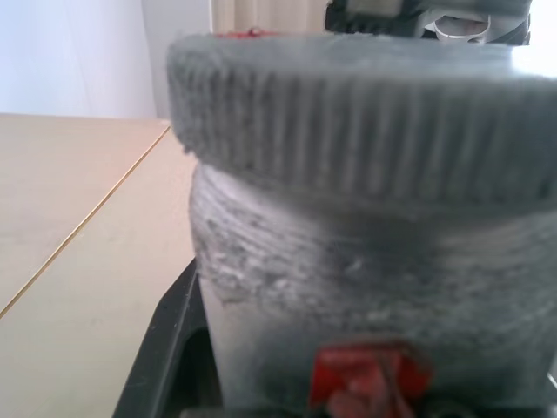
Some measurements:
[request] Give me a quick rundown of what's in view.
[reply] A grey container with a ribbed cap fills most of the right side, very close to the camera, with something red near its bottom. Behind it is a pale surface with a thin dark-gold line across it, and a white wall or curtain at the back. Some dark equipment shows at the top right.
[request] which of the frosted jar at (365, 287) and point (106, 186) does the camera see from farther away
Tell me briefly.
[reply] Point (106, 186) is the more distant one.
[request] Which object lies further away from the lens, point (153, 155) or point (204, 329)? Tell me briefly.
[reply] Point (153, 155), it's more distant.
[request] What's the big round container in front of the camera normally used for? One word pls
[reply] Storage
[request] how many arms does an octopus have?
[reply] Eight arms
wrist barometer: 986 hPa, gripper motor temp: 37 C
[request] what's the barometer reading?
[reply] The barometer reads 986 hPa.
[request] Is the lid at (365, 113) less than 8.6 cm away from where the picture was taken? (yes/no)
[reply] Yes
[request] Say the depth of point (440, 171). In cm, please. Round it. Tell me briefly.
[reply] The depth is 5 cm.
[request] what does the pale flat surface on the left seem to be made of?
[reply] It looks like light wood or a wood-look laminate.
